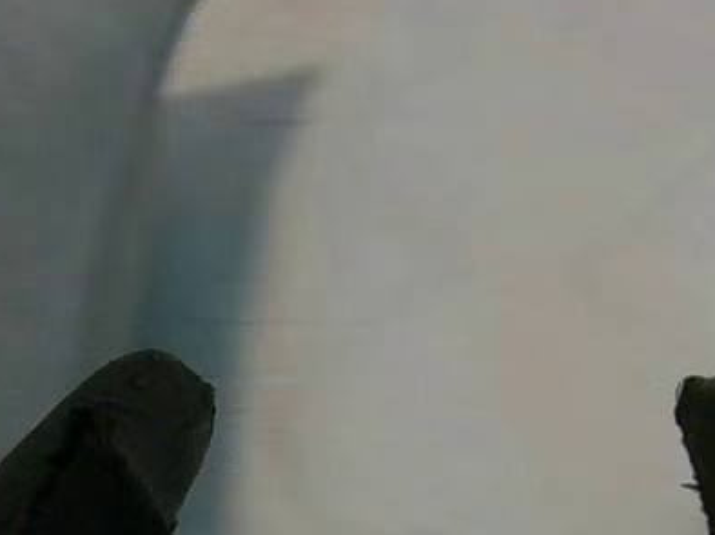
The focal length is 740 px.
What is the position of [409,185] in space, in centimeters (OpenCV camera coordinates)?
(1.9, -2.9, 27.6)

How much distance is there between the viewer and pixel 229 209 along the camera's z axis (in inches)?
11.82

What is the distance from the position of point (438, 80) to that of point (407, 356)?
0.129m

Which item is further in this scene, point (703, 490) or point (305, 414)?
point (305, 414)

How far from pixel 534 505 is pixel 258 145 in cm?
19.1

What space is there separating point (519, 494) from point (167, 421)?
129mm

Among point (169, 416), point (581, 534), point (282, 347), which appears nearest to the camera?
point (169, 416)

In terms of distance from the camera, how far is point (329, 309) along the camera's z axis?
0.831 feet

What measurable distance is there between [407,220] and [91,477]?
0.202m

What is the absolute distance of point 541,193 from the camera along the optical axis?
25.2cm

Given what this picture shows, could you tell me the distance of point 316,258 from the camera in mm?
269

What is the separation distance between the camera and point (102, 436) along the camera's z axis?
0.075m

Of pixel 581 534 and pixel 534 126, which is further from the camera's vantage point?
pixel 534 126

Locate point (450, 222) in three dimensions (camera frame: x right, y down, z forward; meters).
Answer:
(0.032, -0.015, 0.259)

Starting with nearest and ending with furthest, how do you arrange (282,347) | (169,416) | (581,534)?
1. (169,416)
2. (581,534)
3. (282,347)

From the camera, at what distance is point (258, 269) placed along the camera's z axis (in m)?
0.276

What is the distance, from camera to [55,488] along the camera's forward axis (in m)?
0.067

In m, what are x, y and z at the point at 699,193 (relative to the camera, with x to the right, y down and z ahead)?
(0.106, -0.023, 0.230)

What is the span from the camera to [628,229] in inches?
9.09

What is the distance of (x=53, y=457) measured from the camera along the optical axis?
0.070 metres

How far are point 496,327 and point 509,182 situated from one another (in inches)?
2.36

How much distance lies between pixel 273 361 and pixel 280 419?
0.022 metres

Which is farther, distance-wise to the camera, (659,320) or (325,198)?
(325,198)
